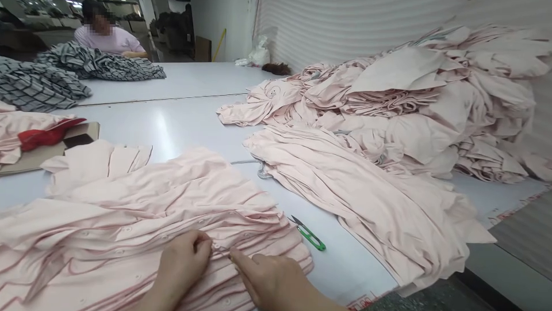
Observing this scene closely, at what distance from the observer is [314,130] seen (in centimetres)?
62.4

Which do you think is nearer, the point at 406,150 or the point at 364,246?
the point at 364,246

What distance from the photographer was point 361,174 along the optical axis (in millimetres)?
539

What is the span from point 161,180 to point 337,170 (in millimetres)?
472

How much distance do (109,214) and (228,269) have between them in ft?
0.83

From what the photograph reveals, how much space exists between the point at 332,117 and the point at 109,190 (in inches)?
32.72

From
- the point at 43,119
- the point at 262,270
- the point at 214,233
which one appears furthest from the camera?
the point at 43,119

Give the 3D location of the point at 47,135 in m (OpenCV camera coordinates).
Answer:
(-0.788, -0.090, 0.467)

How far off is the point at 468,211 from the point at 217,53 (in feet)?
10.09

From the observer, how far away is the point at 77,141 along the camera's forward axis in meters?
0.52

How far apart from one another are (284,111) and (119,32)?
1937mm

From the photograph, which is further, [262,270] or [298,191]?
[298,191]

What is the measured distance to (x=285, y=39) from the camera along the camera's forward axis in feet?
5.43

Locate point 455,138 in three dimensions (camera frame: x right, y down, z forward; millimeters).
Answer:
(510, -69, 650)

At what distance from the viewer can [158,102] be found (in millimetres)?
1664

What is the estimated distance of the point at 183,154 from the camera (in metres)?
0.54

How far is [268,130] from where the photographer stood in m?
0.70

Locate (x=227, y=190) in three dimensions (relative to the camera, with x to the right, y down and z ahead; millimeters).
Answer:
(-125, 120, 447)

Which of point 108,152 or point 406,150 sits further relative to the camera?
point 406,150

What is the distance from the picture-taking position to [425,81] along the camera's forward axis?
59.6cm

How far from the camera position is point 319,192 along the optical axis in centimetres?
51.7

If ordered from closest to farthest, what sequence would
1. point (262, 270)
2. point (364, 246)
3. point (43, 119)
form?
1. point (262, 270)
2. point (364, 246)
3. point (43, 119)

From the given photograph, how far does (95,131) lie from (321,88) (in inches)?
37.04
